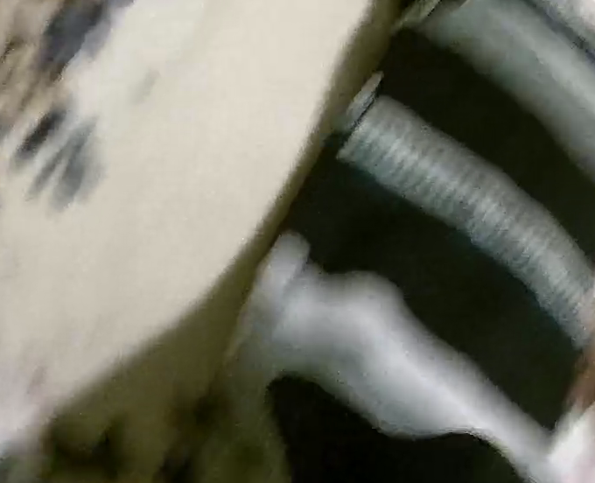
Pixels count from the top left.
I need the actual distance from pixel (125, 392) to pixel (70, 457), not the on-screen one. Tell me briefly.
~37 millimeters
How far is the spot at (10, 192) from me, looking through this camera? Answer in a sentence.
It's about 221 millimeters away.
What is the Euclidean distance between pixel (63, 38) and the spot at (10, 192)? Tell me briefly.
Approximately 85 millimeters.
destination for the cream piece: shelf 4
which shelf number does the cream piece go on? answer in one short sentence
it goes on shelf 4.
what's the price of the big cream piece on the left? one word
unknown
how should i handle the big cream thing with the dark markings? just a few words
gently, by its edge
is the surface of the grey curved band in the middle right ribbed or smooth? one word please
ribbed
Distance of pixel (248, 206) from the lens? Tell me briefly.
Roughly 264 millimeters from the viewpoint.
